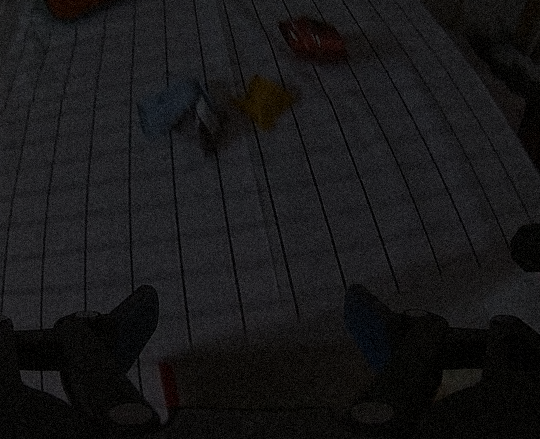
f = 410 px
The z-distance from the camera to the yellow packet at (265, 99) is 441 millimetres.
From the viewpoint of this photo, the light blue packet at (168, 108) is 441 millimetres away.
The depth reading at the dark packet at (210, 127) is 410 millimetres.
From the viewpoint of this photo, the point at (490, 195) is 412 millimetres away.
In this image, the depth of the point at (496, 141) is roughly 449 millimetres.
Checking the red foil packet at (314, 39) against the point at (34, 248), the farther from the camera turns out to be the red foil packet at (314, 39).
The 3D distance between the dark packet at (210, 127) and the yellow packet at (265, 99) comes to 75 millimetres.
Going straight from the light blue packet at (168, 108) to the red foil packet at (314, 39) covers 183 millimetres.
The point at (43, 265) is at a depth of 362 millimetres.
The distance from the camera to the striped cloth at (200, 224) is 389 millimetres.
